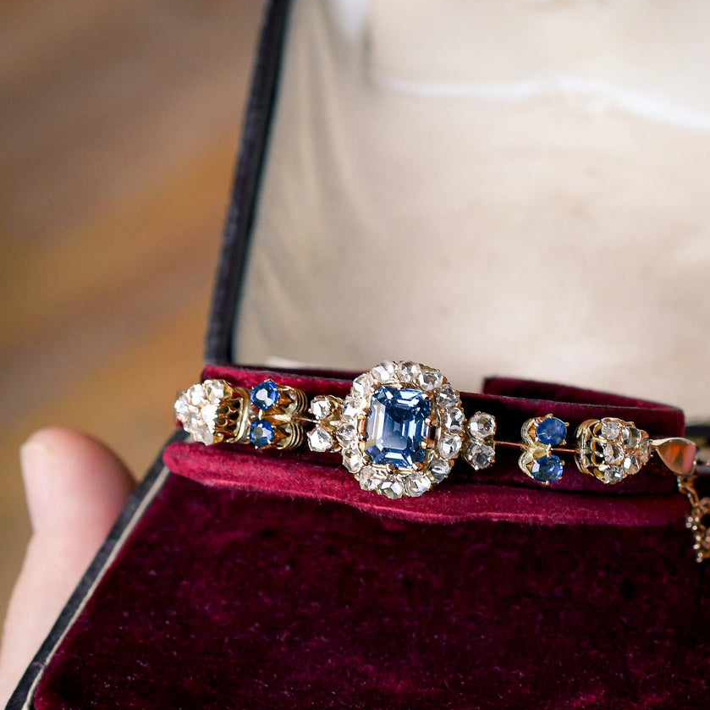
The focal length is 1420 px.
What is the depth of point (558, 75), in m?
0.230
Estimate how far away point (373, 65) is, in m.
0.227
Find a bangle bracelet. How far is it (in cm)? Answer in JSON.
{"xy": [437, 433], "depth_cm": 15.2}
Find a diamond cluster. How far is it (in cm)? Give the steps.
Location: (401, 429)
Edge pixels: (388, 497), (413, 363)
Span in the image = sqrt((413 - 388)^2 + (497 - 363)^2) = 136 px
True span ≈ 1.5 cm
Distance from the camera = focal length * true span / span in the image = 1420 * 1.5 / 136 = 15.7 cm
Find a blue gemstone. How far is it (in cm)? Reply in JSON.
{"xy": [398, 426], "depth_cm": 15.1}
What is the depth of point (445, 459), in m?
0.153
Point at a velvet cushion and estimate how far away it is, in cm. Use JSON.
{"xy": [436, 624], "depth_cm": 16.7}
